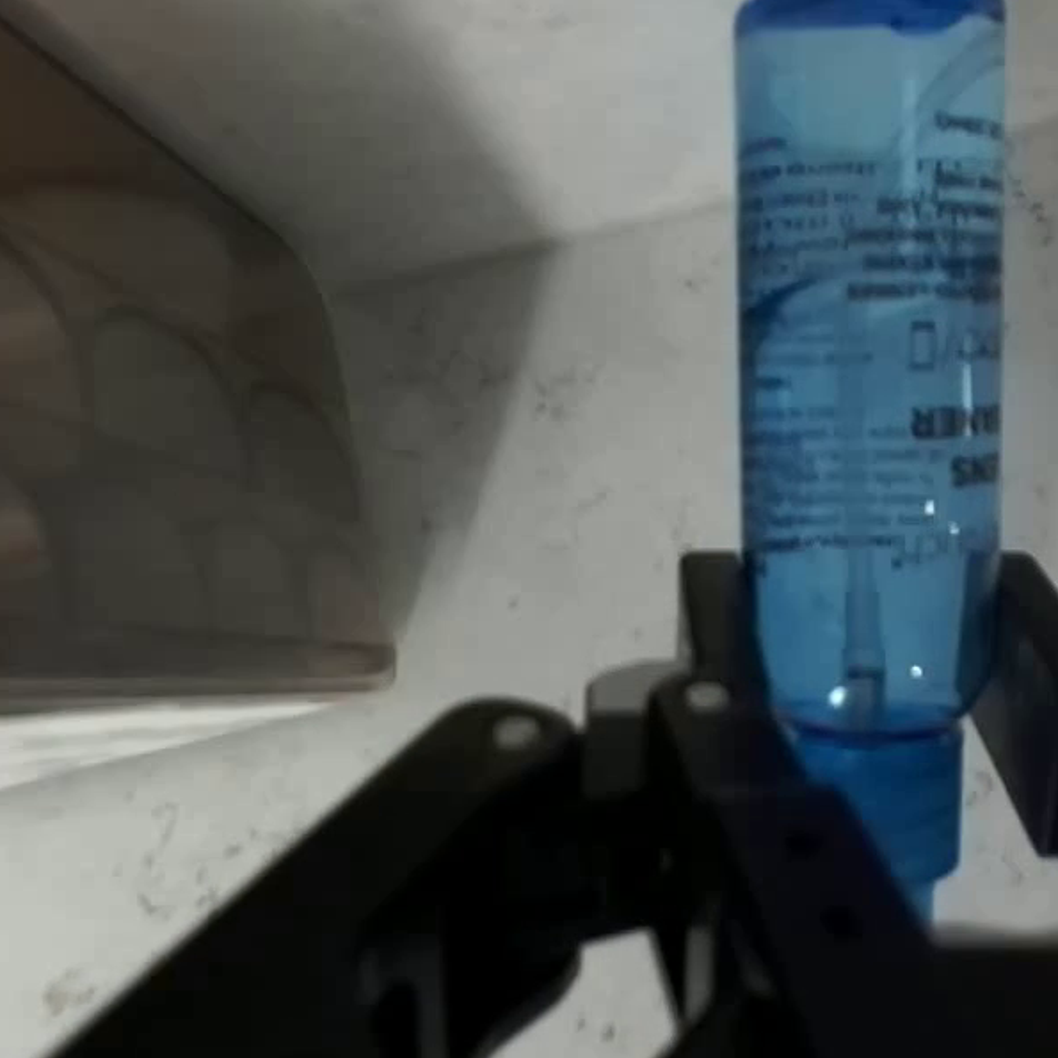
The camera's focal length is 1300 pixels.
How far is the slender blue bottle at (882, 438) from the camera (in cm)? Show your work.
True size ≈ 3.0 cm
Opposite edges: (740, 438), (1001, 438)
Apparent size = 1001 - 740 = 261 px
Depth = focal length * true size / apparent size = 1300 * 3.0 / 261 = 14.9 cm
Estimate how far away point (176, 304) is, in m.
0.168
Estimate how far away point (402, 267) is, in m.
0.238
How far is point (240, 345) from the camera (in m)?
0.185
